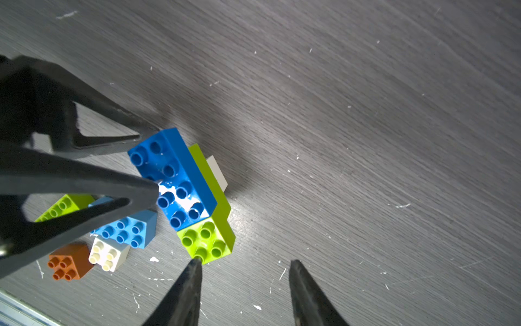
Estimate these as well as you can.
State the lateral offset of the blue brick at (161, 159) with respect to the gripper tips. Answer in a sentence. Centering the tool tip on the blue brick at (161, 159) calls for a sideways translation of 6.6 cm to the left.
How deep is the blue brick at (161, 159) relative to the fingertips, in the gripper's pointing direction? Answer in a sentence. The approach-axis offset between the TCP and the blue brick at (161, 159) is 4.5 cm.
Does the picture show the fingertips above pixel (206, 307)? Yes.
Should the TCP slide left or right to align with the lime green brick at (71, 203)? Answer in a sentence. The lime green brick at (71, 203) is positioned to the gripper's left.
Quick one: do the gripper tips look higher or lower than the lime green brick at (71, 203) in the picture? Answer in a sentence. In the picture, the gripper tips appear lower than the lime green brick at (71, 203).
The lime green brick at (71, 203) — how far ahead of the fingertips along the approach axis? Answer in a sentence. The along-axis distance from the fingertips to the lime green brick at (71, 203) works out to 8.9 cm.
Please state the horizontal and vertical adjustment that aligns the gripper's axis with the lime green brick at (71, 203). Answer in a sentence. Aligning the claw with the lime green brick at (71, 203) in the gripper's frame takes 19.6 cm to the left and 3.1 cm down.
